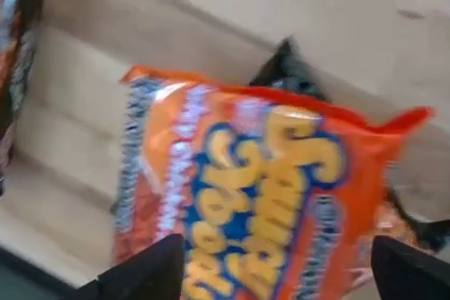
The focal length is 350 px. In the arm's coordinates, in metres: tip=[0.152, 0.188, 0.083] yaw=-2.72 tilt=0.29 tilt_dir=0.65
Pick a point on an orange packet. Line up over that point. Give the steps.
Orange packet: at (256, 239)
Going straight down, the gripper lands at: (288, 225)
Gap right in the picture ≈ -0.011 m
Gap up in the picture ≈ -0.008 m
Picture right, in the arm's axes = (cos(yaw), sin(yaw)) = (cos(-2.72), sin(-2.72)) = (-0.912, -0.409)
Picture up, in the arm's axes = (-sin(yaw), cos(yaw)) = (0.409, -0.912)
Move = gap right * picture right + gap up * picture up = -0.011 * (-0.912, -0.409) + (-0.008) * (0.409, -0.912) = (0.007, 0.012) m
Target = tip + move = (0.152, 0.188) + (0.007, 0.012) = (0.159, 0.200) m
Distance to move = sqrt(0.007^2 + 0.012^2) = 0.014 m
Already lined up (within 0.02 m)? 0.014 < 0.02, so yes
